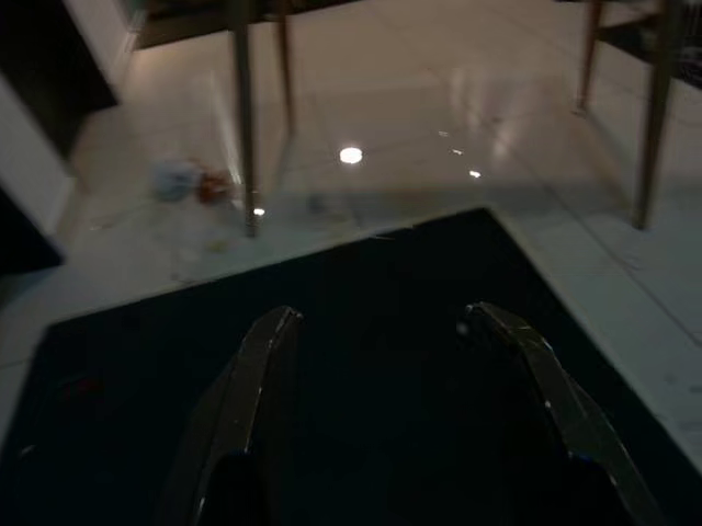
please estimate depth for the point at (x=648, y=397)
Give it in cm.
83.0cm
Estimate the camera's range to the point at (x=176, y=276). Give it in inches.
45.3in
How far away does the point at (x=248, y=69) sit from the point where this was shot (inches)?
38.6in
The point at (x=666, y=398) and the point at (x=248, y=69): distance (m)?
1.069m
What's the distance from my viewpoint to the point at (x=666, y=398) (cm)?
82.6cm
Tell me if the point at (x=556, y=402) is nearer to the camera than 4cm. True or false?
false
